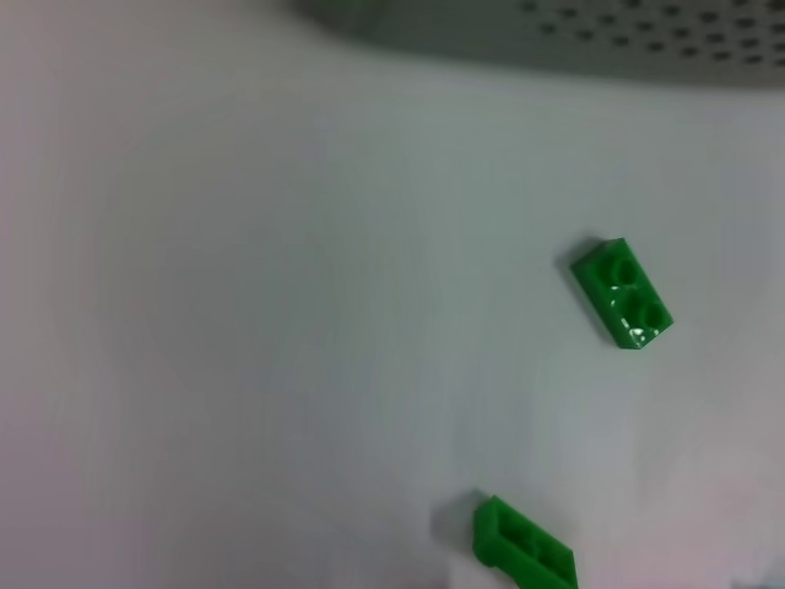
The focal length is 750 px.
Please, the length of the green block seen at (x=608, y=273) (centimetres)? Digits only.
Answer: 3.2
